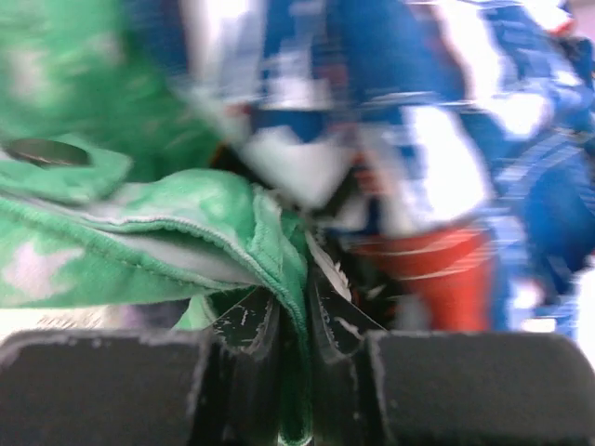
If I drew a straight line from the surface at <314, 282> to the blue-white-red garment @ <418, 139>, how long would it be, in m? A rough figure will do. 0.05 m
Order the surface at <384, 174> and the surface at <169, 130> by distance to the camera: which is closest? the surface at <384, 174>
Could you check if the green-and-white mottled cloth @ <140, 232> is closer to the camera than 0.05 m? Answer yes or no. no
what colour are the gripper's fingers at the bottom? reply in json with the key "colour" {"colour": "black"}
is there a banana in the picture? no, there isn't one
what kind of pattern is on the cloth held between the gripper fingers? mottled, tie-dye-like blotches
